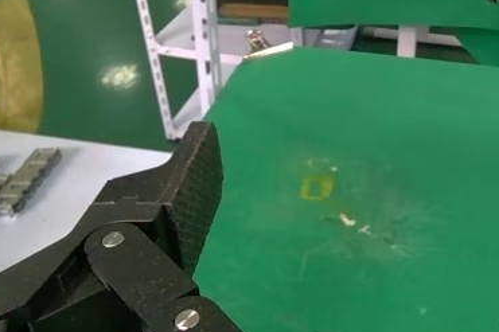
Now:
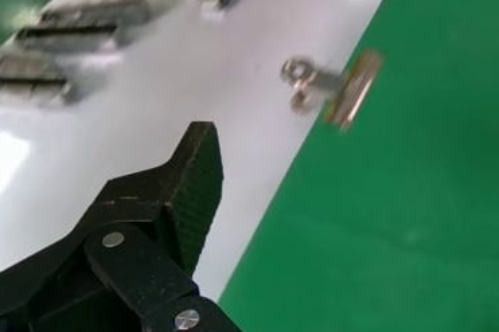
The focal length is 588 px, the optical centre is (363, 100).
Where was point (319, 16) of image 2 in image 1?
hidden
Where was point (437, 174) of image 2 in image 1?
out of view
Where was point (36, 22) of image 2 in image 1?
out of view
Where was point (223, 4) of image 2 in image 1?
out of view
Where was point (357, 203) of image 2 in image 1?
out of view
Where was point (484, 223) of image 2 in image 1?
out of view
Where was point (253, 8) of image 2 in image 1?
out of view
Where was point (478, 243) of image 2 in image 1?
out of view
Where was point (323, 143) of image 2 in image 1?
out of view
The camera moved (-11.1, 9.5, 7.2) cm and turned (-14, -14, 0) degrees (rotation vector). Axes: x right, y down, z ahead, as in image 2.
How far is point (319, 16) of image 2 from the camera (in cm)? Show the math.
In image 1: hidden, so can't triangulate
Depth by eye ≈ 63.7 cm
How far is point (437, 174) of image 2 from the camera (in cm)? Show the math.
In image 1: out of view, so can't triangulate
Depth by eye ≈ 35.7 cm
